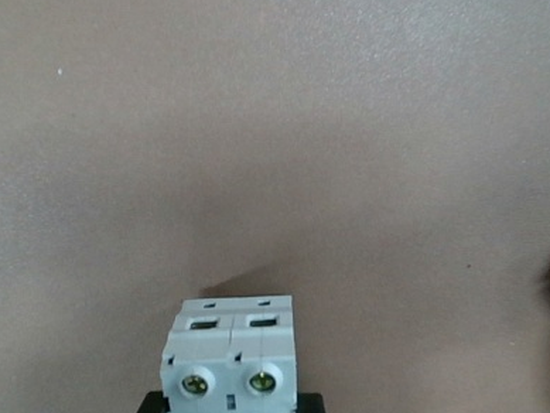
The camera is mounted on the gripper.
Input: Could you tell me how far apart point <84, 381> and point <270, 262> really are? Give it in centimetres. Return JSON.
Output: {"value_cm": 7.9}
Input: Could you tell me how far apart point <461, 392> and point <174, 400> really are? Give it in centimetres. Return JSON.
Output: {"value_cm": 10.3}
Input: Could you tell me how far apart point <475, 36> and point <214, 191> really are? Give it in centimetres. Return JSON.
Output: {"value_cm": 9.4}
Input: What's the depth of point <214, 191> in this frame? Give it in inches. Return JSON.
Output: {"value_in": 6.9}
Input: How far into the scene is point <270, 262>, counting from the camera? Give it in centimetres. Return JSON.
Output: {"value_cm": 18.1}
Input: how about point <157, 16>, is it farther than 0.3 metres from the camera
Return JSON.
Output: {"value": false}
